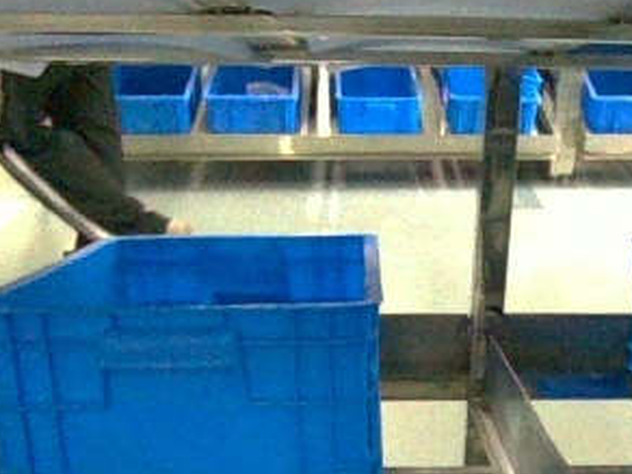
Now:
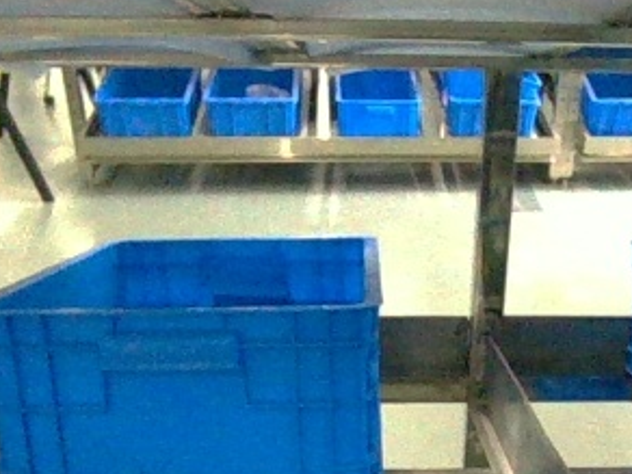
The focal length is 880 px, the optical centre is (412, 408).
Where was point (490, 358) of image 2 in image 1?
[490, 355]
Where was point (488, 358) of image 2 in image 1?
[488, 355]
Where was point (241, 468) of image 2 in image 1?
[241, 466]
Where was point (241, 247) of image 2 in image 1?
[241, 245]
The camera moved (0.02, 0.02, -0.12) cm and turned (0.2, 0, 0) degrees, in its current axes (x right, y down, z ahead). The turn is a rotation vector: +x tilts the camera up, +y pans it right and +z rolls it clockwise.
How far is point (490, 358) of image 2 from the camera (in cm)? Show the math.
Same point in image 1: (490, 355)
Lens distortion: small
With the camera's turn undone = (490, 355) rotated by (-0.2, 0, 0) degrees = (490, 358)
Shift in x = 490 - 490 = 0 px, too small to triangulate
Depth by eye ~ 103.4 cm
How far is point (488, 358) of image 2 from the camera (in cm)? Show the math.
Same point in image 1: (488, 355)
Lens distortion: small
With the camera's turn undone = (488, 355) rotated by (-0.2, 0, 0) degrees = (488, 358)
Shift in x = 488 - 488 = 0 px, too small to triangulate
Depth by eye ~ 104.8 cm
